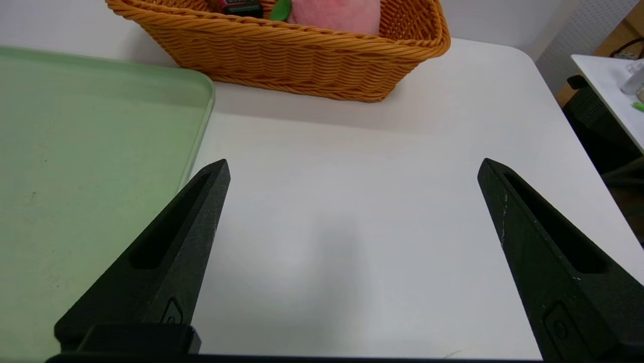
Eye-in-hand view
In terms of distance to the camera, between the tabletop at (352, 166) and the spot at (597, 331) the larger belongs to the tabletop at (352, 166).
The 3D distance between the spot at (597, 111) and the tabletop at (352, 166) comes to 144.9 centimeters.
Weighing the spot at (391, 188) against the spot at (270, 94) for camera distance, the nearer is the spot at (391, 188).
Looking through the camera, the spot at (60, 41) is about 35.8 centimeters away.
